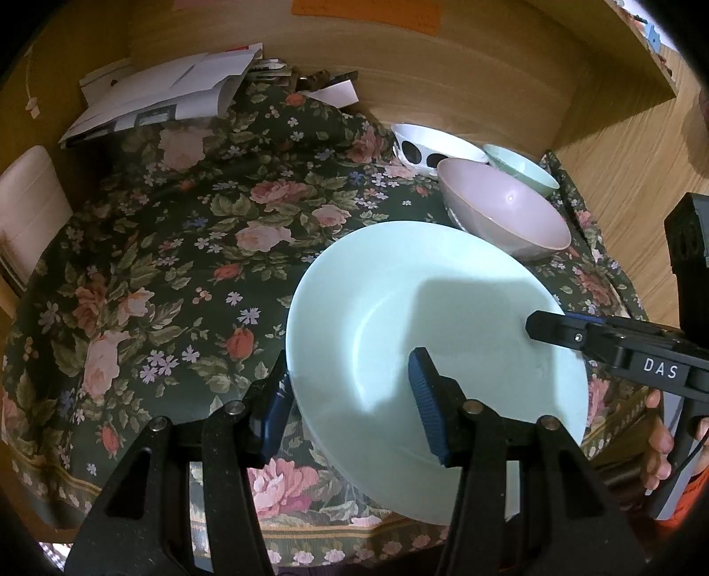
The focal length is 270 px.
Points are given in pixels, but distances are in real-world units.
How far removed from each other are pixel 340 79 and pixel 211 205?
0.22 metres

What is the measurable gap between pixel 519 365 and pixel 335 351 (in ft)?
0.36

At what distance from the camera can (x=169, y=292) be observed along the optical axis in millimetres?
169

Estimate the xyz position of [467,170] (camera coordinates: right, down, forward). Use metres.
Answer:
(0.131, -0.133, 0.275)

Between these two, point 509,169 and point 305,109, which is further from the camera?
point 509,169

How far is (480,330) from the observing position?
0.487 feet

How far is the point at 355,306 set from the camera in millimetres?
141

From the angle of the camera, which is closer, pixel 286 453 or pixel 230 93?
pixel 286 453

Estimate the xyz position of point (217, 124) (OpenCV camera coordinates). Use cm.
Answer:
(-13.7, -16.2, 21.1)

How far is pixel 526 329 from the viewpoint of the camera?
14.8cm

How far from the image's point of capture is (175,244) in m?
0.20

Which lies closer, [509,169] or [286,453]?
[286,453]

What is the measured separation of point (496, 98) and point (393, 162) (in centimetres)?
24.2

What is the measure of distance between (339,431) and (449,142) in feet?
1.40

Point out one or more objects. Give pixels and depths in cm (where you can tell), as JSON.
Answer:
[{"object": "large pink bowl", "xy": [505, 217], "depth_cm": 28.1}, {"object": "cream chair", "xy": [27, 204]}, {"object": "floral tablecloth", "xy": [177, 248], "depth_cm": 19.6}, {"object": "mint bowl", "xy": [521, 171]}, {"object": "pale mint plate", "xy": [443, 337], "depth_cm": 14.2}]

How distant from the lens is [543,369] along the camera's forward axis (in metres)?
0.13

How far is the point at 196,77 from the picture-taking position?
148 mm

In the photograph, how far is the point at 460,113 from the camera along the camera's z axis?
362mm
